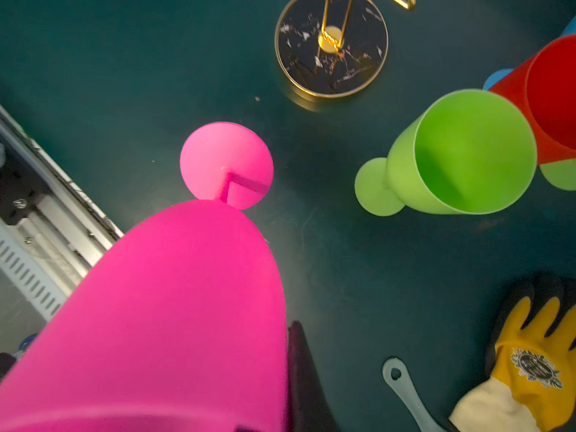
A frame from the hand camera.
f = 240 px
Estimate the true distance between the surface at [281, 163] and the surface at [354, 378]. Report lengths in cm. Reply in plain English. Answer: approx 28.0cm
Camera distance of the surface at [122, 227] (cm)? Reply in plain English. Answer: The camera is 34.0cm from the surface at [122, 227].
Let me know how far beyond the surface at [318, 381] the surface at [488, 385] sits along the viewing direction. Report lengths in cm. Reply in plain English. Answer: Depth difference is 23.4cm.
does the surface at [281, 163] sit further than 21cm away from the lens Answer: yes
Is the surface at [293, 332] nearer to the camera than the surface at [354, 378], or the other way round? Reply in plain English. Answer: That's the surface at [293, 332].
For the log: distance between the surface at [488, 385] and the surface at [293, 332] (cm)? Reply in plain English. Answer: About 34.6cm apart.
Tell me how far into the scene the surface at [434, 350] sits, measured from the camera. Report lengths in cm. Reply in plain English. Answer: Maybe 32.8cm.
